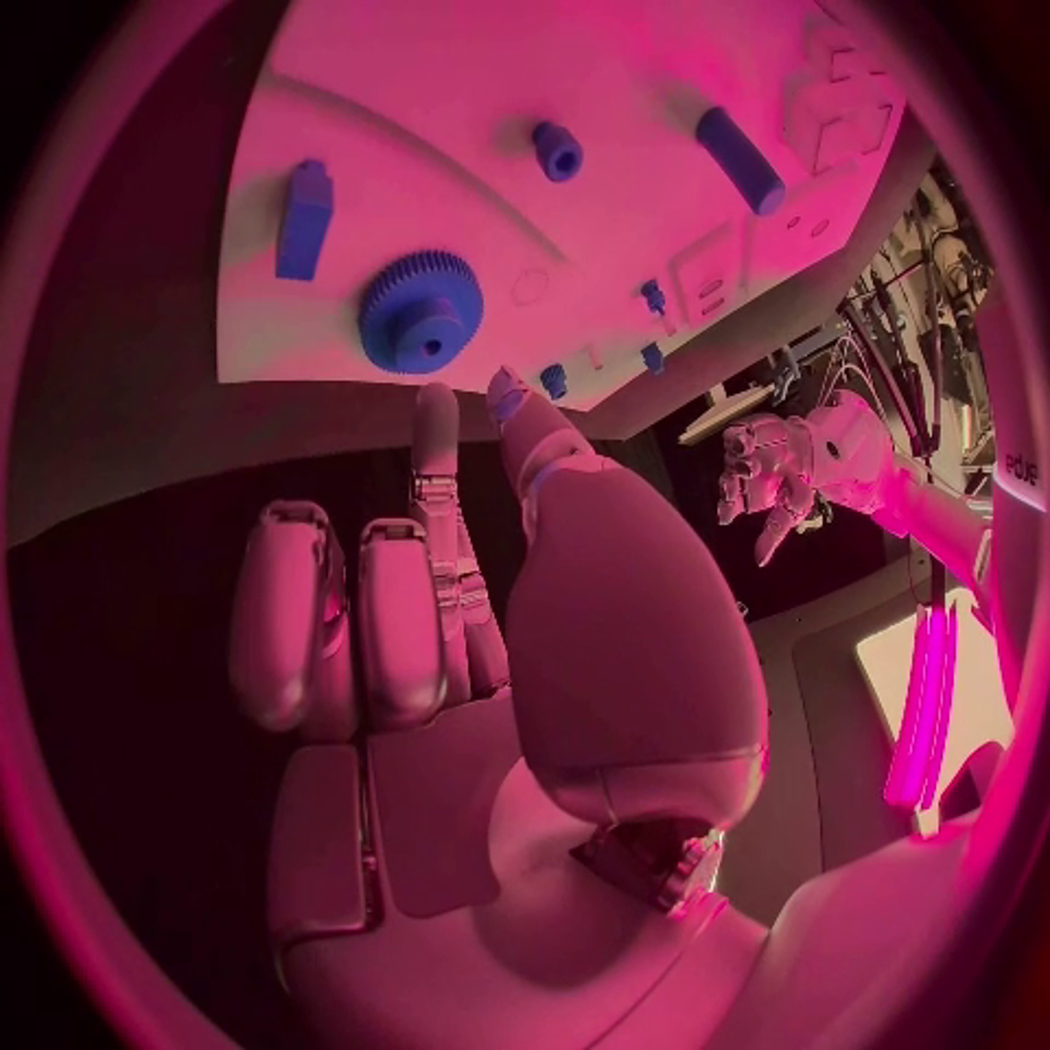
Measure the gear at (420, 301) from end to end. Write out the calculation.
Real size ≈ 4.5 cm
Edges: (420, 252), (420, 372)
Size in the image = 372 − 252 = 120 px
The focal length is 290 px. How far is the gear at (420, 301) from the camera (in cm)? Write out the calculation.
Depth = focal length × real size / size in the image = 290 × 4.5 / 120 = 10.9 cm
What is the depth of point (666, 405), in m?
0.576
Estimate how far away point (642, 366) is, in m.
0.311
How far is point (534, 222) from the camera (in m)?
0.092
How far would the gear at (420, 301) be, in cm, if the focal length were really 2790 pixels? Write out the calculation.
Depth = focal length × real size / size in the image = 2790 × 4.5 / 120 = 104.6 cm
